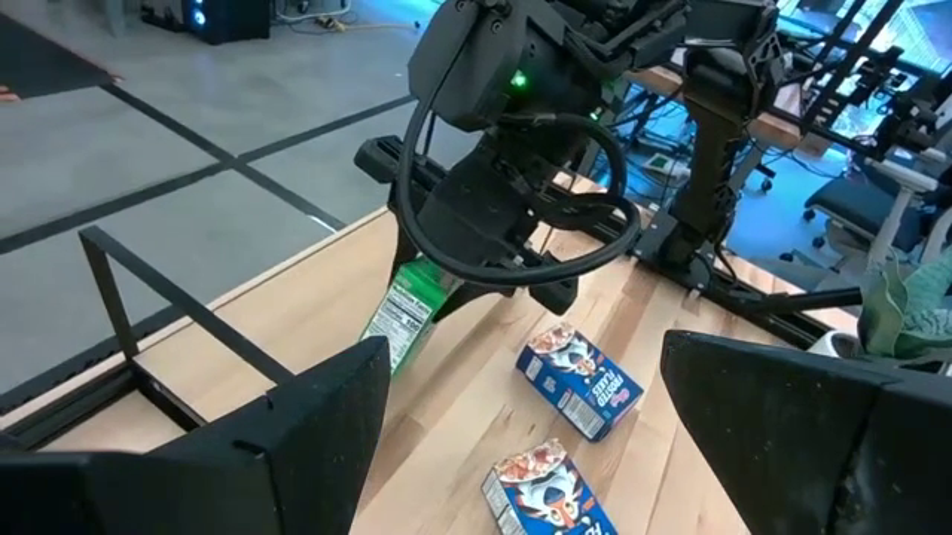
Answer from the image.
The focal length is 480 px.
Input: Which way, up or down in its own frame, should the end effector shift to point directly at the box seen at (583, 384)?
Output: down
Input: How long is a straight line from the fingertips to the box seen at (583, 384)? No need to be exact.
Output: 425 millimetres
